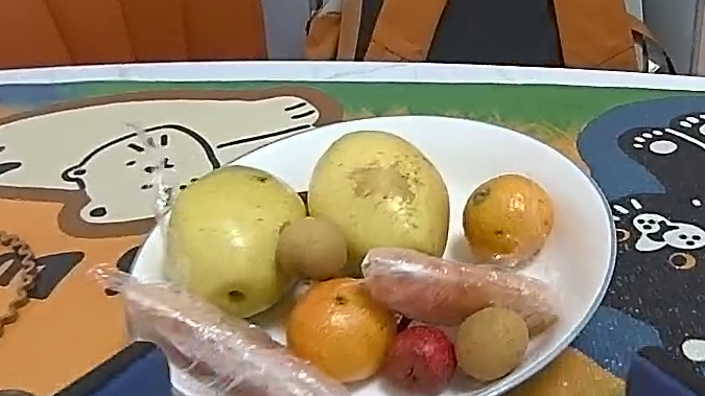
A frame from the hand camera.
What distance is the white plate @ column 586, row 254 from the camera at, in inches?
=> Roughly 12.0 in
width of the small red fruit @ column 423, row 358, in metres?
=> Roughly 0.025 m
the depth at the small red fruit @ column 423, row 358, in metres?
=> Roughly 0.279 m
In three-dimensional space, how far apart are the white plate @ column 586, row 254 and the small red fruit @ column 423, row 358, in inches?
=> Roughly 3.1 in
